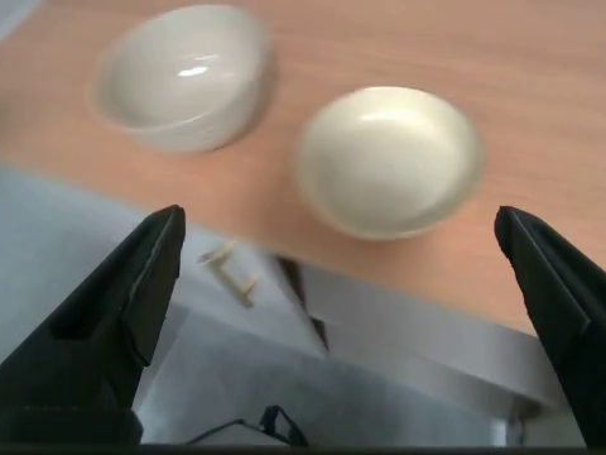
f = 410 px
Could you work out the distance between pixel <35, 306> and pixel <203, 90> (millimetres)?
494 mm
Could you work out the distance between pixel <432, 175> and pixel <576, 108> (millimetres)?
143 mm
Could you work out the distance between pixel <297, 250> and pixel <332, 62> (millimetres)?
227 mm
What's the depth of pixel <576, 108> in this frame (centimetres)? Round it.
34 cm
